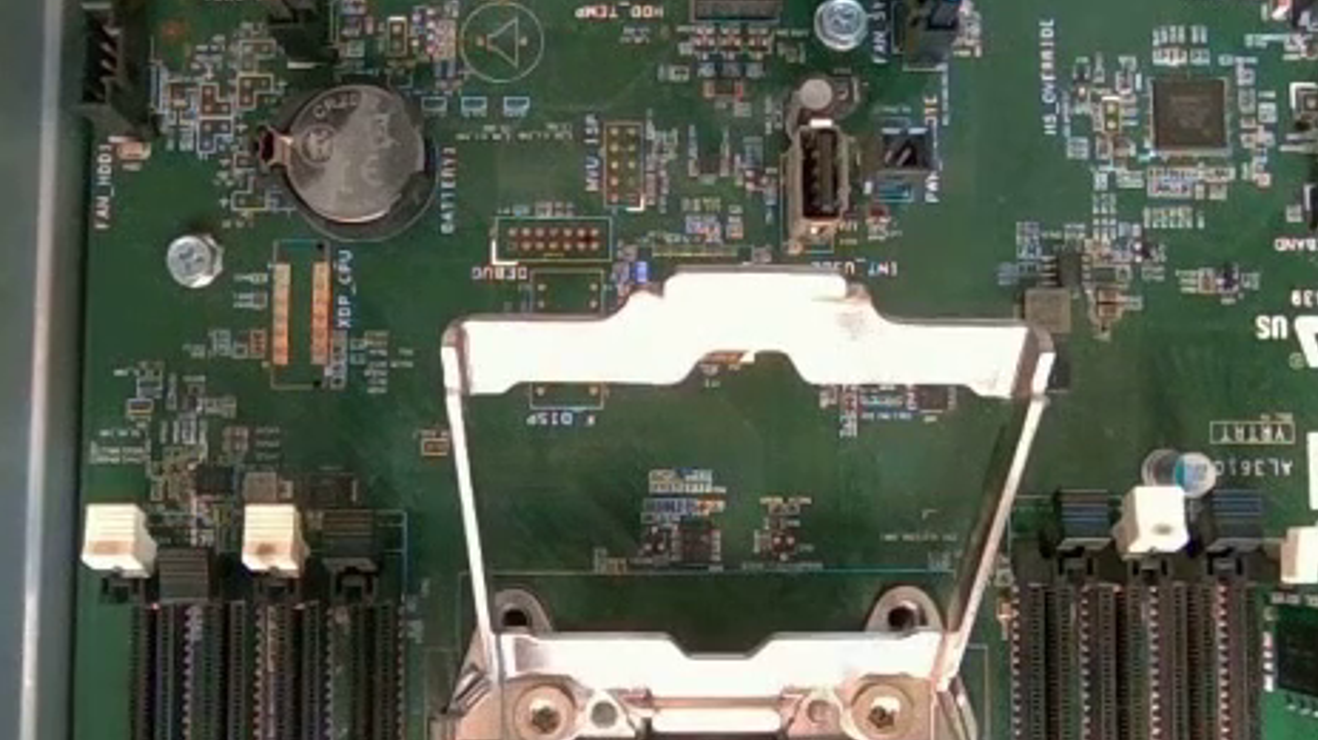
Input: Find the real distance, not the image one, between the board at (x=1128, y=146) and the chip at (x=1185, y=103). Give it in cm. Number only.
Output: 1.1
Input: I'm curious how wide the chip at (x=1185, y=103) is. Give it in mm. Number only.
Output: 11
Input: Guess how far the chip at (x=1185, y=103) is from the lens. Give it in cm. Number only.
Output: 16.6
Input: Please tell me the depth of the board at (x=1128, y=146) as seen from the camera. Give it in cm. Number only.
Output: 16.6
